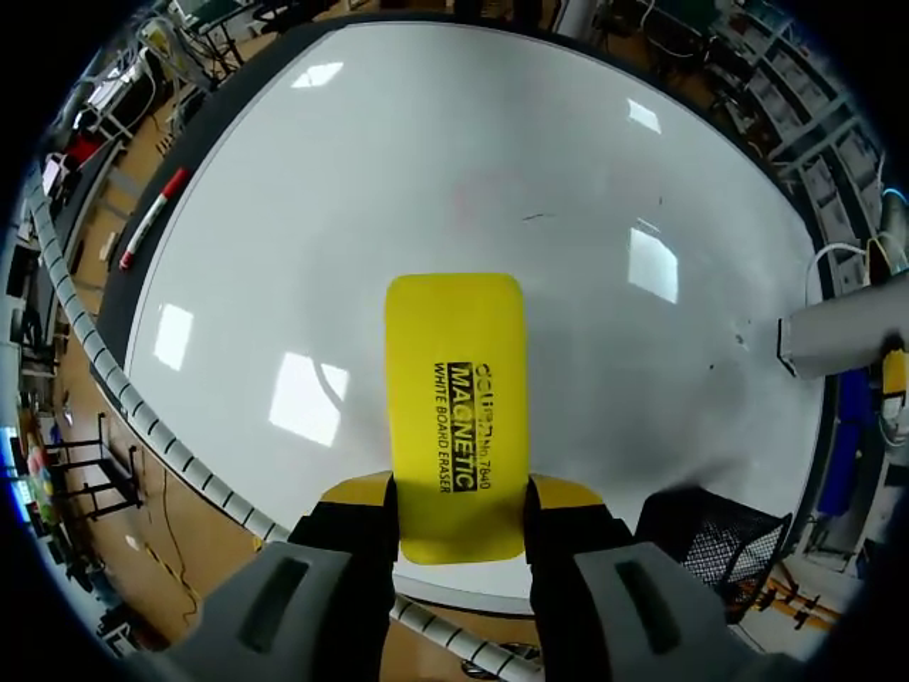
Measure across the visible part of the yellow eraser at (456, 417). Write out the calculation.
True size: about 4.3 cm
Endpoints: (390, 420), (526, 415)
Size in pixels = sqrt((526 - 390)^2 + (420 - 415)^2) = 136 px
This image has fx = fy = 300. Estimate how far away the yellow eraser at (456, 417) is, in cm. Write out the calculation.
Depth = focal length * true size / size in pixels = 300 * 4.3 / 136 = 9.5 cm
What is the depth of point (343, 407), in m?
0.17
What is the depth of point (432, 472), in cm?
8.8
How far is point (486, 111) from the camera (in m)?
0.20
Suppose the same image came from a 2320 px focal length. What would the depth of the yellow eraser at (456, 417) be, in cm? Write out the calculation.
Depth = focal length * true size / size in pixels = 2320 * 4.3 / 136 = 73.4 cm
